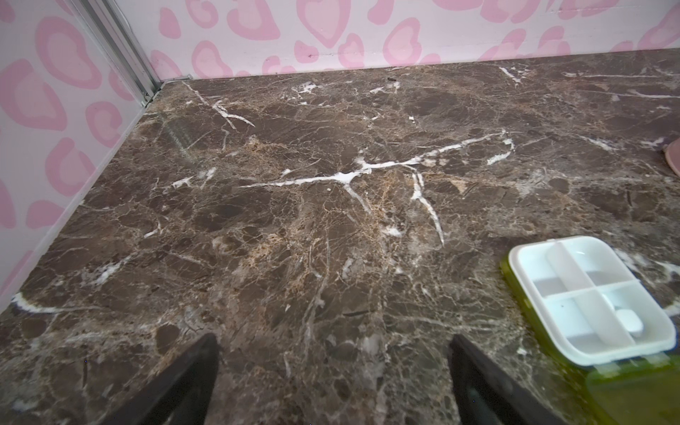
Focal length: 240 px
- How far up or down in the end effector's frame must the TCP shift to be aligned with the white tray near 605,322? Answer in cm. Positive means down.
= +2.3
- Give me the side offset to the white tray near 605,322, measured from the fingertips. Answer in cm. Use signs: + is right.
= +15.2
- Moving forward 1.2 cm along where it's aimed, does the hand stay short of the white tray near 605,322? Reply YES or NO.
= YES
